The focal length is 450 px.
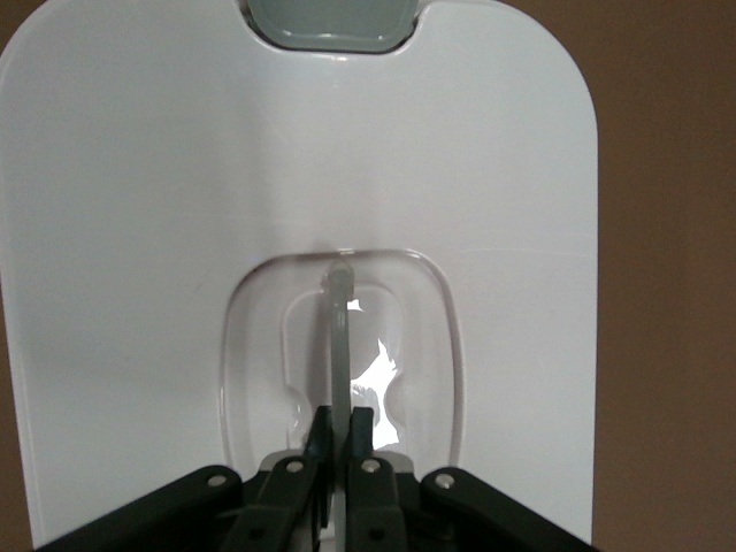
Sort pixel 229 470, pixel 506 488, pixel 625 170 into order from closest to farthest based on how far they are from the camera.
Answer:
1. pixel 229 470
2. pixel 506 488
3. pixel 625 170

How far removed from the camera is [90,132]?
0.15 metres

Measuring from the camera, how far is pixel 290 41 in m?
0.16

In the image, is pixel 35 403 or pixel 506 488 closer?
pixel 35 403

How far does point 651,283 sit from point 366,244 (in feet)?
1.07

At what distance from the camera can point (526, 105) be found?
180mm

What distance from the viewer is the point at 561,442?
202mm

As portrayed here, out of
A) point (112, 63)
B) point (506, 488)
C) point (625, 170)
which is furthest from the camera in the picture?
point (625, 170)

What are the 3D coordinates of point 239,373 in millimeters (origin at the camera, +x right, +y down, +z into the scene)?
(-52, 36, 174)

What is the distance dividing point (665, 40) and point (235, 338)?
1.376ft

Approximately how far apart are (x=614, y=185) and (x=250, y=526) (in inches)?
15.07

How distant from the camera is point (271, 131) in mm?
160

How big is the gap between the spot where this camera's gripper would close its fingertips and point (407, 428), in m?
0.04

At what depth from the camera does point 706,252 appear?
0.40 meters

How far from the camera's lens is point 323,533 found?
0.15 m

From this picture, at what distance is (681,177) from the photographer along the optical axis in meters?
0.38

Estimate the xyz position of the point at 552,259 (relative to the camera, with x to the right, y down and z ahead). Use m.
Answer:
(0.077, -0.009, 0.190)

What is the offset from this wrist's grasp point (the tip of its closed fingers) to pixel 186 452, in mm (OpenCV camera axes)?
(-60, 3, 5)

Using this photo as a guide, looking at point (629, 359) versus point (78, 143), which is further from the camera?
point (629, 359)

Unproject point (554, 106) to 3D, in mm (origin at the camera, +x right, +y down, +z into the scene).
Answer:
(75, -72, 182)

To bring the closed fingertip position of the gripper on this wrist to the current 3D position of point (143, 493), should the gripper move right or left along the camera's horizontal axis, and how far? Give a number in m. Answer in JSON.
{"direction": "left", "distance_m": 0.076}

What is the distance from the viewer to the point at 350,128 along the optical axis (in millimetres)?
166

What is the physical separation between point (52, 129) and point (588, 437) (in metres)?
0.25

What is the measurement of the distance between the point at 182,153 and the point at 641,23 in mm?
390

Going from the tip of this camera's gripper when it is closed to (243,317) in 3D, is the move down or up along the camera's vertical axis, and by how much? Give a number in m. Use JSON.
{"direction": "up", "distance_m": 0.048}

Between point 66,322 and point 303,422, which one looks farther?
point 303,422

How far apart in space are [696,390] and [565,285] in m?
0.32
